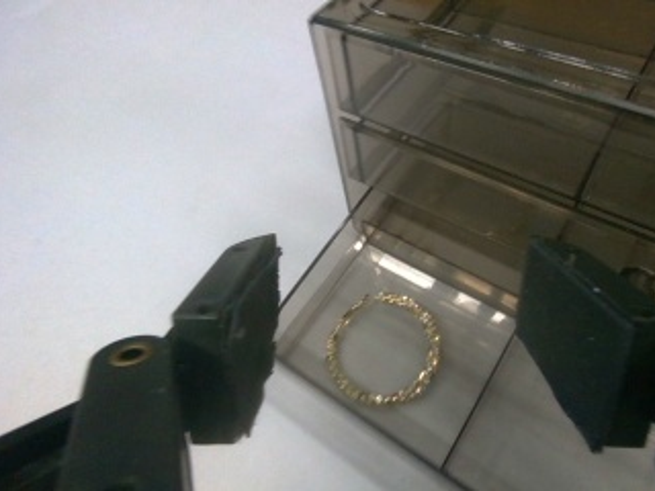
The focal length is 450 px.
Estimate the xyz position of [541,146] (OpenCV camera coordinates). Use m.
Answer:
(0.054, -0.025, 0.108)

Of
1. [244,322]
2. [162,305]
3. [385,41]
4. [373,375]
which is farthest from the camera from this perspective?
[162,305]

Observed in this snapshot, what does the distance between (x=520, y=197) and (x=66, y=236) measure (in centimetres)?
22.3

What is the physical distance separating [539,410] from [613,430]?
9.7cm

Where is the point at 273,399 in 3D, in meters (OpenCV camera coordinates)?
(-0.021, 0.060, 0.173)

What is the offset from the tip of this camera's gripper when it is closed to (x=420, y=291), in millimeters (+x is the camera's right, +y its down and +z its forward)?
(23, 13, 72)

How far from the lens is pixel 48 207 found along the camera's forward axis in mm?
254

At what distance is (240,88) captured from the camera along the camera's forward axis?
0.28m

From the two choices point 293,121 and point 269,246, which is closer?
point 269,246

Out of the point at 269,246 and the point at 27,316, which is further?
the point at 27,316

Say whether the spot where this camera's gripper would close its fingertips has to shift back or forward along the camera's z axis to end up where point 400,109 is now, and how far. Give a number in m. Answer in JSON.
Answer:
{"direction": "forward", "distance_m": 0.019}

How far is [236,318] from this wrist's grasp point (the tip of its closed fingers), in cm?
5.0

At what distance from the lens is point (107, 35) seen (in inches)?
13.69

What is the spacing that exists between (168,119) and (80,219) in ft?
0.26

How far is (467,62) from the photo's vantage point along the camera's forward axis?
10.2 centimetres

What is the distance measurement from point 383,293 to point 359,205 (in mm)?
38

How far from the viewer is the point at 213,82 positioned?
290 millimetres

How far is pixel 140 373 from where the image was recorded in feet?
0.21

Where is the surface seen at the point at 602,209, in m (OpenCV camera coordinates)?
(0.071, -0.009, 0.109)

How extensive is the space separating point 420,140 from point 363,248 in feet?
0.24

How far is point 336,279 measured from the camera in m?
0.19

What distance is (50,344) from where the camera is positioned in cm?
20.5

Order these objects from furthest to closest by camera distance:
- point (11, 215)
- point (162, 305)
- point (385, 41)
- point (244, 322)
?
point (11, 215) → point (162, 305) → point (385, 41) → point (244, 322)

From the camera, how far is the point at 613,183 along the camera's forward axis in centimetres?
10.2

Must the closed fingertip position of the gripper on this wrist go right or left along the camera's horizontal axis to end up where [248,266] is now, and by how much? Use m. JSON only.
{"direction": "left", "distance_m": 0.030}

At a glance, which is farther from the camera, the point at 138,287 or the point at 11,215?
the point at 11,215

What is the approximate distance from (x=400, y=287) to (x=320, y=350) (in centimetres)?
4.2
